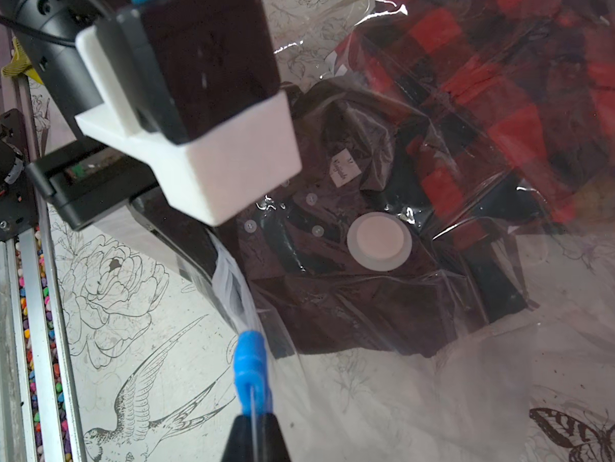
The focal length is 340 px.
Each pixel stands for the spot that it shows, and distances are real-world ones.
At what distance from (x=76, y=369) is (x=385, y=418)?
0.313 m

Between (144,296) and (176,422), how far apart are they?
0.127m

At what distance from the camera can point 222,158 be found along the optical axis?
0.078 m

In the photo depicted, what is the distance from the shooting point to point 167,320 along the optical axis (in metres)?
0.343

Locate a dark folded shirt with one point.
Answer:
(355, 299)

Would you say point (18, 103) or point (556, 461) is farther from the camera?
point (18, 103)

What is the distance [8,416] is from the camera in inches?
12.34

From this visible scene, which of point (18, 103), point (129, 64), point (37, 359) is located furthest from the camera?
point (18, 103)

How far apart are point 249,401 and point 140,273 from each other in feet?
1.056

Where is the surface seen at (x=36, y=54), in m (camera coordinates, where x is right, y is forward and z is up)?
(-0.121, 0.138, 0.074)

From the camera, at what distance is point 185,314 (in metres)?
0.344

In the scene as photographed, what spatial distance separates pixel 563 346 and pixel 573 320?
23 mm

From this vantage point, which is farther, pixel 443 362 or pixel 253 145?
pixel 443 362

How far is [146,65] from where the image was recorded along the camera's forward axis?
0.065m

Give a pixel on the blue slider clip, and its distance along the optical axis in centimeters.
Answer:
(251,368), 9.7 centimeters

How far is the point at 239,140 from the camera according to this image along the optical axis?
3.13 inches

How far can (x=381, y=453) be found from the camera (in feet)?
0.957

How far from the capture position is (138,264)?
36.9 centimetres

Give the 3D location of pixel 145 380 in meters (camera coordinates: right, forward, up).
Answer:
(-0.165, 0.322, -0.142)
